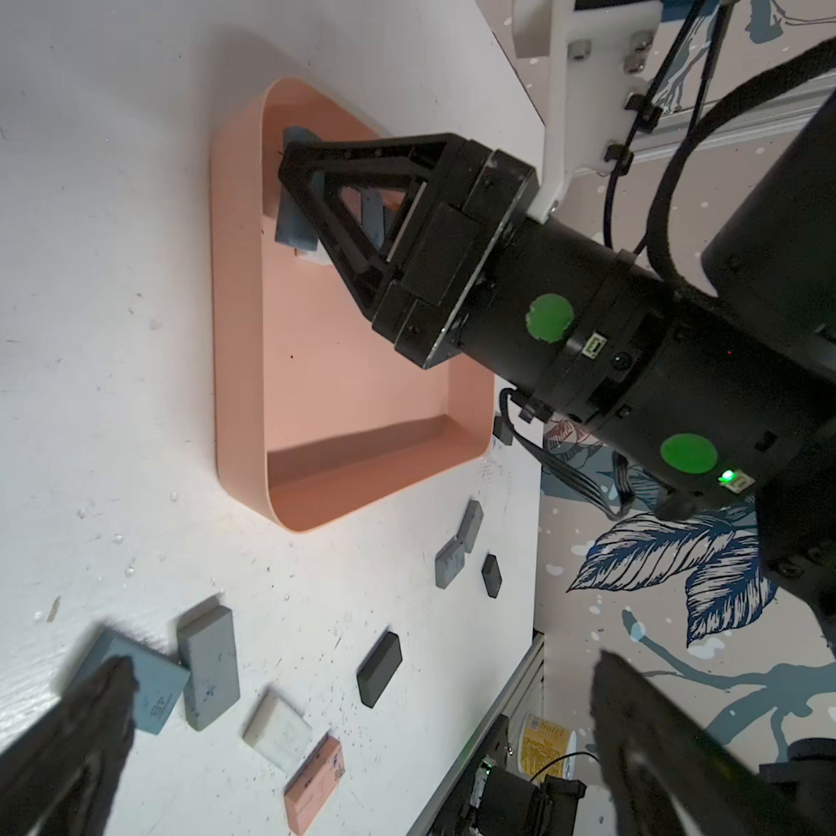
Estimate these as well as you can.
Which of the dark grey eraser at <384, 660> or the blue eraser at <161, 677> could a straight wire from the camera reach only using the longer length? the dark grey eraser
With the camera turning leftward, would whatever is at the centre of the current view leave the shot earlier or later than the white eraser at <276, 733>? earlier
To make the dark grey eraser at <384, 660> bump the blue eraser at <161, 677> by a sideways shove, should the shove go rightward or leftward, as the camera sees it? leftward
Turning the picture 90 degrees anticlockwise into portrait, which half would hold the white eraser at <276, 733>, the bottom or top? bottom
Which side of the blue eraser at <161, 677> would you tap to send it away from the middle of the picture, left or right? right
